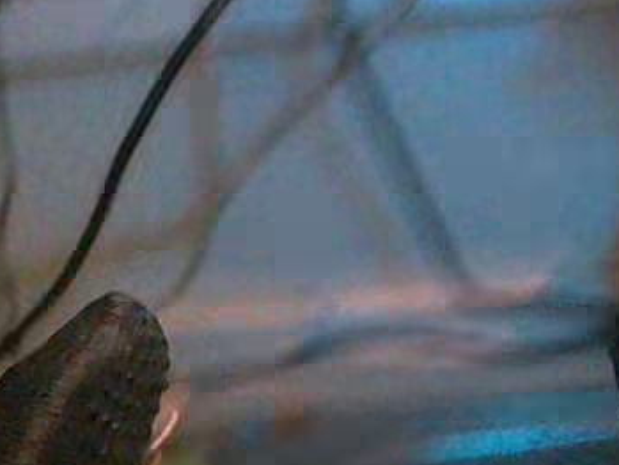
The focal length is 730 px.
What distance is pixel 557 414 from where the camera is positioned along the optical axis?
36.9cm

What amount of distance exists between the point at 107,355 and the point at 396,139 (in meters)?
0.339

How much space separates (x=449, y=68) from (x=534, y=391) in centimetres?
18.3

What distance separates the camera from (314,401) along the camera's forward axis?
0.408 metres

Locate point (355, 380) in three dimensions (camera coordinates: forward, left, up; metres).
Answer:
(0.425, -0.028, -0.089)

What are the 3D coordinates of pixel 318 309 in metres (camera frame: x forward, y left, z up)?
(0.453, -0.006, -0.049)

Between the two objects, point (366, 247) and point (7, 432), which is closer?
point (7, 432)

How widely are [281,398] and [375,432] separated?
0.214 ft

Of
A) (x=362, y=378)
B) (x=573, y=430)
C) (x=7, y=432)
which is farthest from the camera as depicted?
(x=362, y=378)

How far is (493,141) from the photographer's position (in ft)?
1.331

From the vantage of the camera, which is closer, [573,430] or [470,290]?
[573,430]

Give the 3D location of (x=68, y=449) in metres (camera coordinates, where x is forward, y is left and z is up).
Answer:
(0.071, 0.024, -0.022)

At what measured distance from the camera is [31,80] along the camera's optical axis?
1.344 feet

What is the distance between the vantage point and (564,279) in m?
0.429

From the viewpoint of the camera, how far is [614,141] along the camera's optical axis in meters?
0.401

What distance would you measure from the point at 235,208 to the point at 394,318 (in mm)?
119

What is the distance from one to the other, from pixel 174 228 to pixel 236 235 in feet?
0.122

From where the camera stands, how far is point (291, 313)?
454 mm

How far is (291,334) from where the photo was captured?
45.3cm

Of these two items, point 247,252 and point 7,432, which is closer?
point 7,432

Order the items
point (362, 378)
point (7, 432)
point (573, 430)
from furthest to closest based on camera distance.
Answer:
point (362, 378) > point (573, 430) > point (7, 432)

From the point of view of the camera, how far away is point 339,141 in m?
0.411
